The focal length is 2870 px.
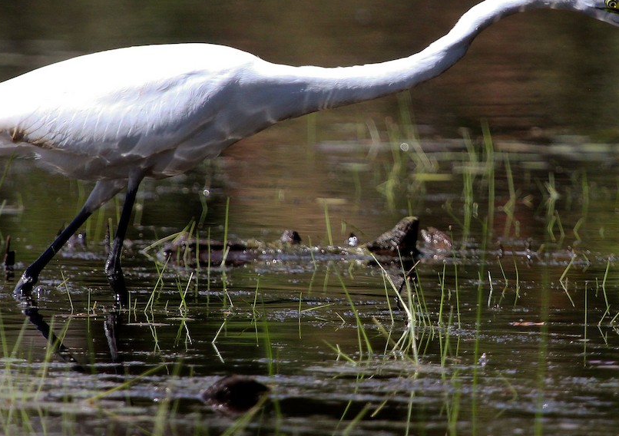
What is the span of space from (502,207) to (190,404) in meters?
8.74

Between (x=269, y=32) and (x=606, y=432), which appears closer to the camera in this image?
(x=606, y=432)

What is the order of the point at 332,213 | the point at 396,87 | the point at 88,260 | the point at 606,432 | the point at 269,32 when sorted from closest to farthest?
the point at 606,432
the point at 396,87
the point at 88,260
the point at 332,213
the point at 269,32

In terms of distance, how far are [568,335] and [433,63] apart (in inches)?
54.5

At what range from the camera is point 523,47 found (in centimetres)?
3451

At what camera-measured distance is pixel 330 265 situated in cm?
1485

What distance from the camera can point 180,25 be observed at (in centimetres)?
3352

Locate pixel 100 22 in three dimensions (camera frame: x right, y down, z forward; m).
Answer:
(-2.48, -2.32, 34.02)

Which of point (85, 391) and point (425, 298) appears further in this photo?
point (425, 298)

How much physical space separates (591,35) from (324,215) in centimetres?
1923

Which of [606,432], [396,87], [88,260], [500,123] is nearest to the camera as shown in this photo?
[606,432]

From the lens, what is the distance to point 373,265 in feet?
49.1

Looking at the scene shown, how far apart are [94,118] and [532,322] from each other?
2168 mm

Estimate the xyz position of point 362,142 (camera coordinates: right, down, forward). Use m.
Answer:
(0.42, -0.61, 23.04)

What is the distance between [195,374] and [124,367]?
333 millimetres

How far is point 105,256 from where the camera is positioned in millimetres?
15210

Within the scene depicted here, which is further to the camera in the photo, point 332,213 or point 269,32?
point 269,32

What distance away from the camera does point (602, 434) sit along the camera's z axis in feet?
29.8

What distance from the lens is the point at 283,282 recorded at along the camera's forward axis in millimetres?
14035

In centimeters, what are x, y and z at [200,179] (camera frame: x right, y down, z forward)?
(-76, -27, 2016)

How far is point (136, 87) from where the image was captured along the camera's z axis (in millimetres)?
12874

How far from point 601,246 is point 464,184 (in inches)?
145

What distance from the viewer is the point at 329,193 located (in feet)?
62.8
